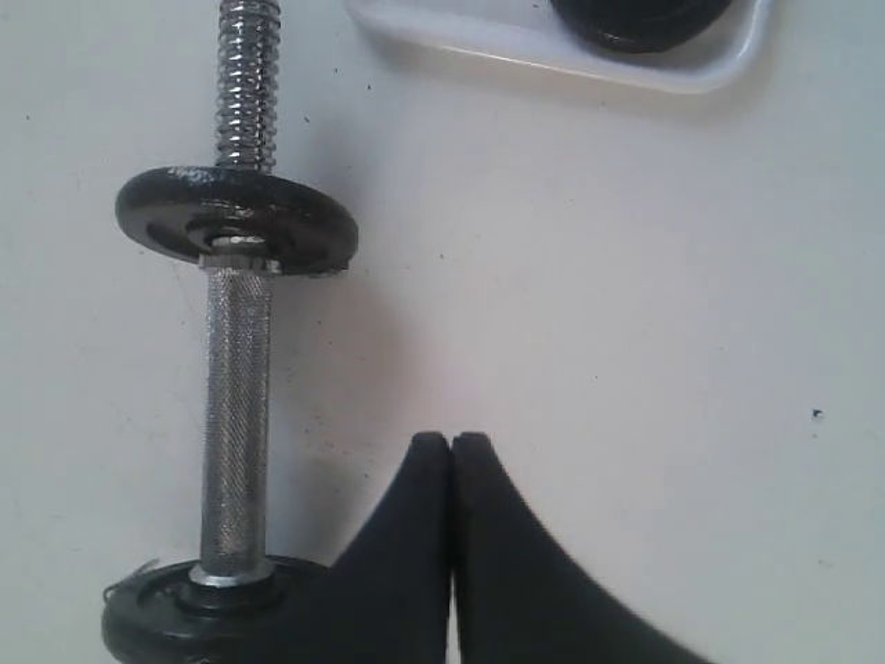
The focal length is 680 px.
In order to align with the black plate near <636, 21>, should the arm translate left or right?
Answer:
Right
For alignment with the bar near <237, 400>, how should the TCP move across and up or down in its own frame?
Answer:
0.08 m to the left, 0.06 m down
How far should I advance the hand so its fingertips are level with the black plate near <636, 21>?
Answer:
About 0.22 m
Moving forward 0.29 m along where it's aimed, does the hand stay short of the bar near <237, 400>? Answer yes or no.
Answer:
No
